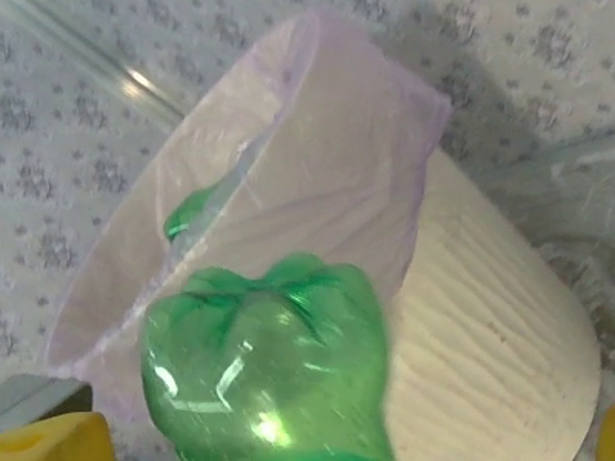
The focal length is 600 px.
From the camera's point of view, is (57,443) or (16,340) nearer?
(57,443)

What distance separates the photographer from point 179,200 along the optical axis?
0.498 m

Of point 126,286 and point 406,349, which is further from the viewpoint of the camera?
point 126,286

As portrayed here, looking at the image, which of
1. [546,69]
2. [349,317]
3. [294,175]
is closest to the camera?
[349,317]

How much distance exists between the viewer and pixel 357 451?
145 mm

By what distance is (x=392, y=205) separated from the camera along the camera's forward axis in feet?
0.973

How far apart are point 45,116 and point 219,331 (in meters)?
0.711

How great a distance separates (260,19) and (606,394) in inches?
19.06

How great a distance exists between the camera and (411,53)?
586 millimetres

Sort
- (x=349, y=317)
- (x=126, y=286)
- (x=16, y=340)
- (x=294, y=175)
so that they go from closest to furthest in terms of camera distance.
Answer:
(x=349, y=317), (x=294, y=175), (x=126, y=286), (x=16, y=340)

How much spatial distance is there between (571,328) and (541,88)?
0.258m

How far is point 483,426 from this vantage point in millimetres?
349

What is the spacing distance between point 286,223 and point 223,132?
0.826 ft

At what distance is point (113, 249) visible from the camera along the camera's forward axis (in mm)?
466

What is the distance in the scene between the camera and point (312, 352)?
14.2cm

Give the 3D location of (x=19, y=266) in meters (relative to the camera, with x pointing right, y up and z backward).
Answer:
(-0.333, -0.041, -0.719)

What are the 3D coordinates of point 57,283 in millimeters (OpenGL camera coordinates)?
(-297, -63, -738)

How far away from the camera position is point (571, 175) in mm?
547

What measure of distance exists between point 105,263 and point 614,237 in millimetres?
396

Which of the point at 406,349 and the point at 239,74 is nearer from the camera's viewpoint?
the point at 406,349

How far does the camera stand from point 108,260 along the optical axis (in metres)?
0.458

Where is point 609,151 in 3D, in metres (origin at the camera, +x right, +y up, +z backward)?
(0.275, 0.072, -0.525)

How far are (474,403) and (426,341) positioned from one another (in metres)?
0.058
